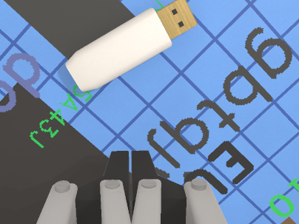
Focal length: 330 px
The camera sees the plug seen at 130,44 at a depth of 13 cm.
The Euclidean distance from the surface at 89,139 to the surface at 123,77 measures 3 cm.
The camera sees the surface at 255,37 at a depth of 14 cm.
